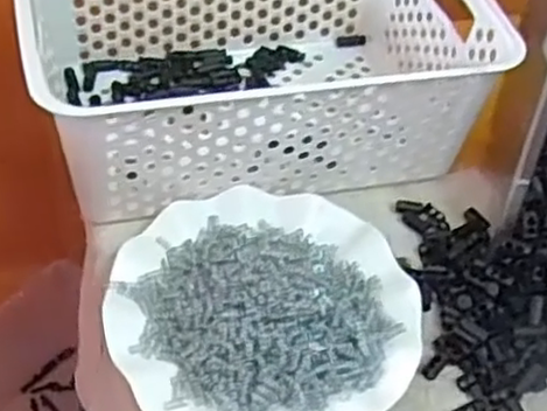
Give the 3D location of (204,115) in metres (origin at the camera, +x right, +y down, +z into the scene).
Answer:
(-0.041, -0.054, 0.480)

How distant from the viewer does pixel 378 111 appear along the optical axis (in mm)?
513

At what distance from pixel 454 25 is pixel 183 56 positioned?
0.701 feet

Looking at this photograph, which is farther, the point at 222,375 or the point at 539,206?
the point at 539,206

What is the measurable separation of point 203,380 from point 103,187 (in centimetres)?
14.4

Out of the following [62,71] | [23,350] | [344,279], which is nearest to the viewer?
[344,279]

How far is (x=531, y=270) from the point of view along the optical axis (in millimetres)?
494

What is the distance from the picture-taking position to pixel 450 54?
601 millimetres

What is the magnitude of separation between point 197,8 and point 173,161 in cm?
18.6

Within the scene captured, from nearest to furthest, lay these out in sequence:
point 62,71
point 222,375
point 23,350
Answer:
1. point 222,375
2. point 62,71
3. point 23,350

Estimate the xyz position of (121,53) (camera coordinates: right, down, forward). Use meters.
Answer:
(-0.121, -0.121, 0.639)

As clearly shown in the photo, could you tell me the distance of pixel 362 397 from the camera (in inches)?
17.45

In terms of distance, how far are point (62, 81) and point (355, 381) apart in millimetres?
333

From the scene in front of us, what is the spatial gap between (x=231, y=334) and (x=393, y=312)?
0.105 m

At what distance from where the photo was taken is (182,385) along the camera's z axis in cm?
44.0

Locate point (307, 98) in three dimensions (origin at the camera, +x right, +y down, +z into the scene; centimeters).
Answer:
(2.0, -6.4, 48.6)

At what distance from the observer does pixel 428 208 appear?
0.568 meters

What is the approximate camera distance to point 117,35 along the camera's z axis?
0.631 meters

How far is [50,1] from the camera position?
596 mm

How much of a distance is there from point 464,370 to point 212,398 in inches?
6.03

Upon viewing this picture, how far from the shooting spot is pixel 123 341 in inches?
17.84

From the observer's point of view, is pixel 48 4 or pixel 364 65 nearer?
pixel 48 4

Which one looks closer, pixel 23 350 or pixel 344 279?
pixel 344 279
